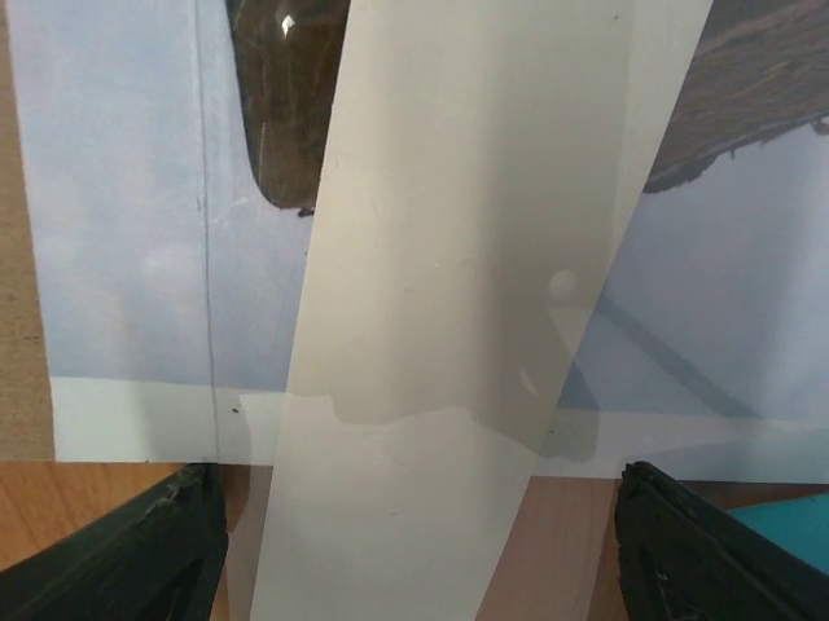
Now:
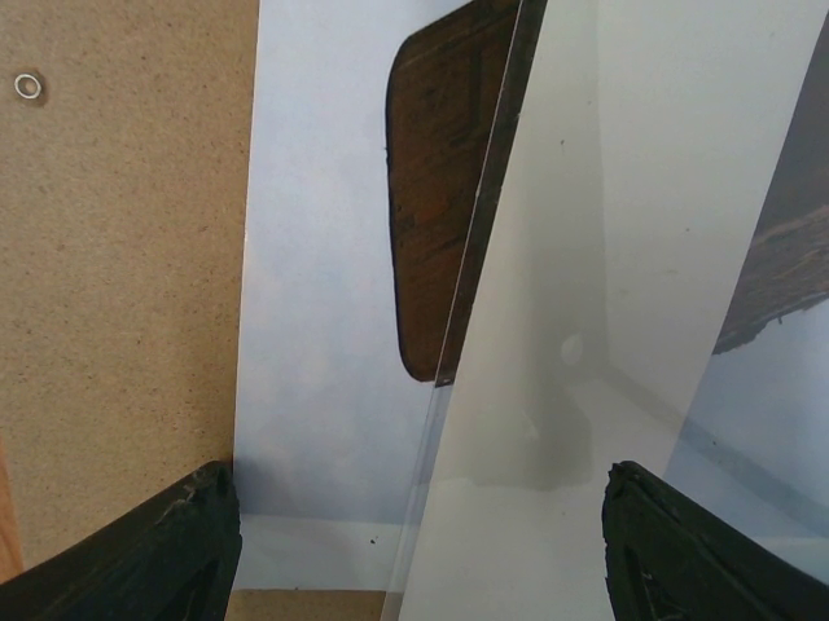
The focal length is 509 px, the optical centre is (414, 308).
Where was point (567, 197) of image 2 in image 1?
out of view
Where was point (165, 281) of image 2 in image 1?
out of view
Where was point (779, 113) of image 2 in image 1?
out of view
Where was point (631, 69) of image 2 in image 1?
out of view
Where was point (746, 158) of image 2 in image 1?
out of view
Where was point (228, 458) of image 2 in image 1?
on the gripper
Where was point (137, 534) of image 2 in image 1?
on the gripper
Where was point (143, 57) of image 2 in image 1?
out of view
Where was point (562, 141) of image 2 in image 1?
out of view
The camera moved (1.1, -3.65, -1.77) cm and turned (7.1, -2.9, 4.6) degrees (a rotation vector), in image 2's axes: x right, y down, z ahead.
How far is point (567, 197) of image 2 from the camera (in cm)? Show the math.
Match in image 1: out of view, so can't triangulate
Depth by eye: about 9.0 cm
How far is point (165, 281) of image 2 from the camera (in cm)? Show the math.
Match in image 1: out of view, so can't triangulate
Depth by eye: about 8.7 cm
